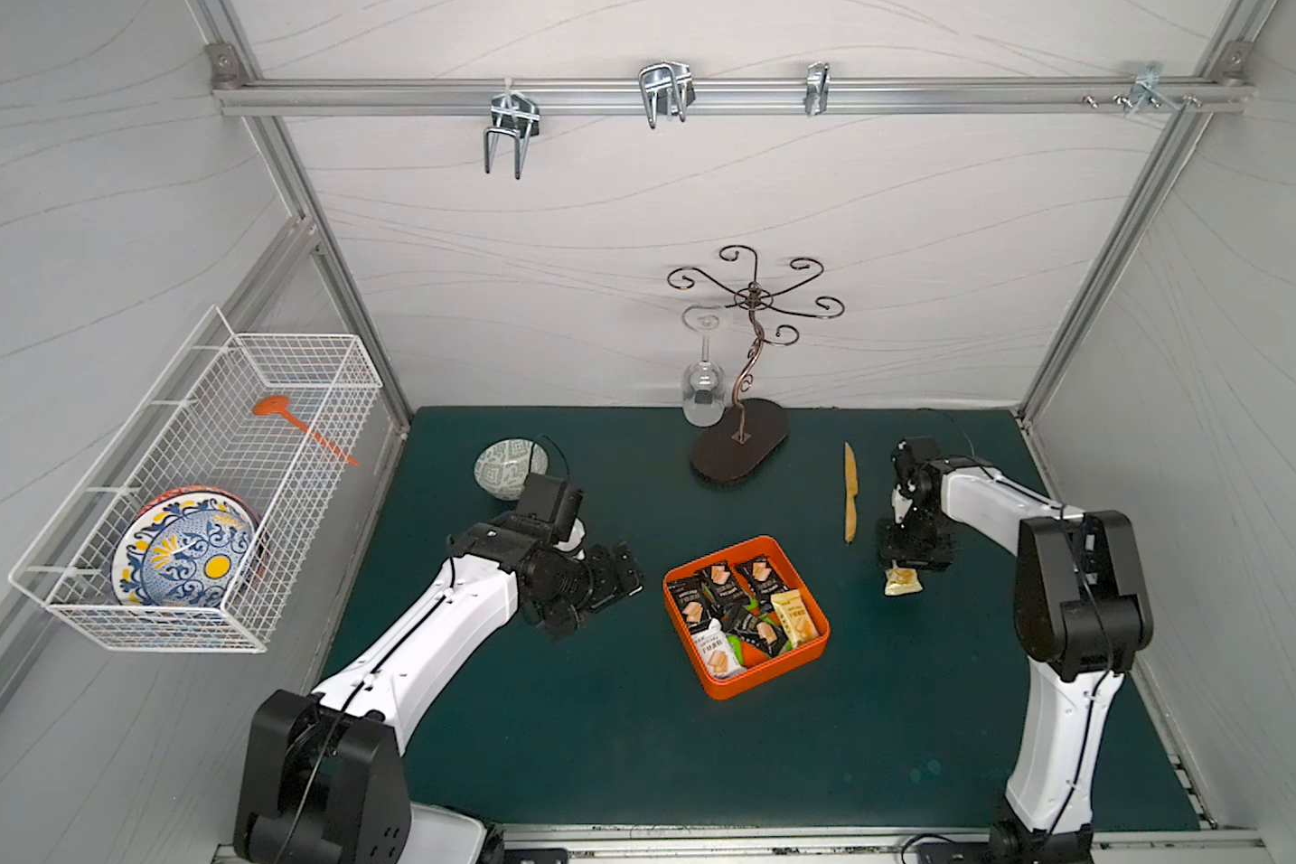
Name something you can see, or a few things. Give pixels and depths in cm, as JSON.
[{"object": "yellow plastic knife", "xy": [851, 473], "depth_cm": 114.4}, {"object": "metal loop hook", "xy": [670, 84], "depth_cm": 78.4}, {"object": "dark metal cup stand", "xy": [746, 430], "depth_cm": 116.6}, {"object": "blue yellow patterned plate", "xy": [184, 548], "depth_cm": 63.2}, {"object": "aluminium top rail", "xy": [231, 98], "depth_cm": 79.1}, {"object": "small metal hook", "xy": [815, 98], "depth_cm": 79.4}]
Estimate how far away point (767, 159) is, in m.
0.912
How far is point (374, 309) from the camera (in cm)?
108.8
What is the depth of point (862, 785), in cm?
82.6
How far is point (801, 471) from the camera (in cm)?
115.2
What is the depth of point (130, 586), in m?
0.589
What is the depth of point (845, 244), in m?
1.016
